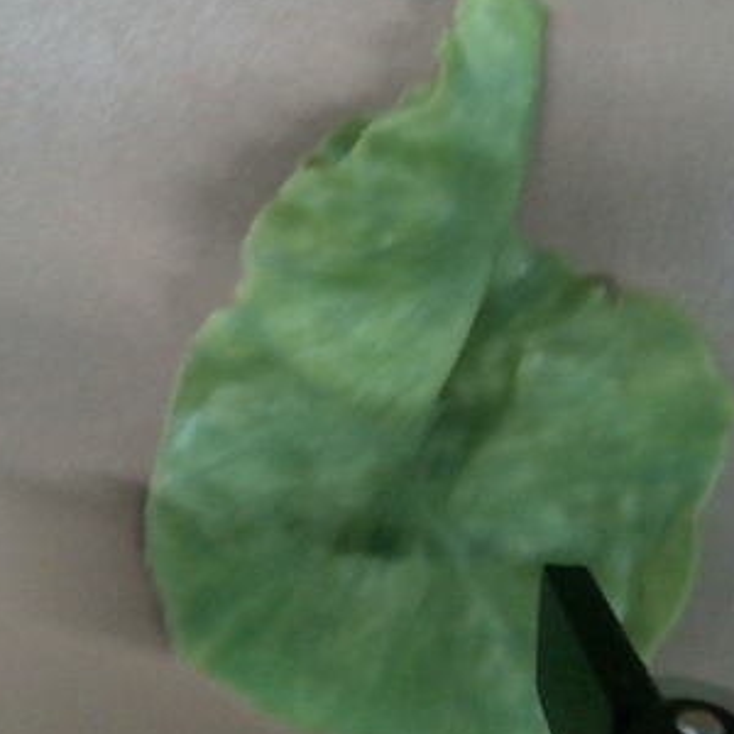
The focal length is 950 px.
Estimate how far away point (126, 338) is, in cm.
18.0
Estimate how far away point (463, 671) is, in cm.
18.6
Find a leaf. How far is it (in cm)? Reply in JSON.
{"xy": [436, 436], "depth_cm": 17.9}
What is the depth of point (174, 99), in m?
0.172
